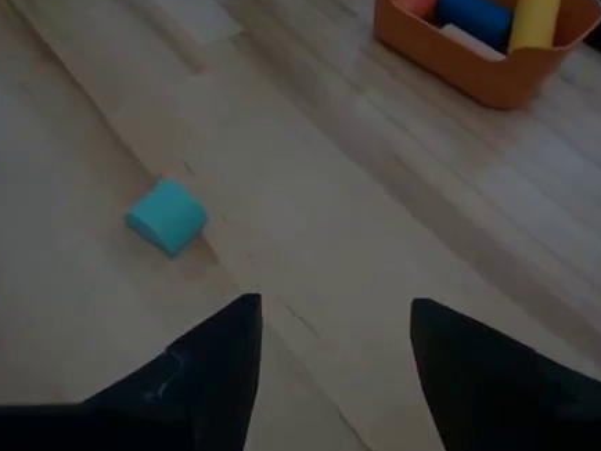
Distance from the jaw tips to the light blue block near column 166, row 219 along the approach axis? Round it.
The light blue block near column 166, row 219 is 13 centimeters ahead.
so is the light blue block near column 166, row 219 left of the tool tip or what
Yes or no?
yes
